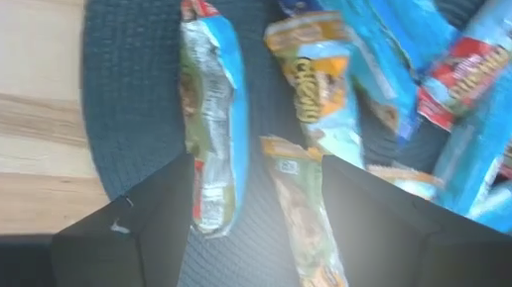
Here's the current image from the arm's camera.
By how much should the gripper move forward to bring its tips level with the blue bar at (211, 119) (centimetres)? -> 4.5 cm ahead.
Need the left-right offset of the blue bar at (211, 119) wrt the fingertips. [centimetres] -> About 1.8 cm to the left.
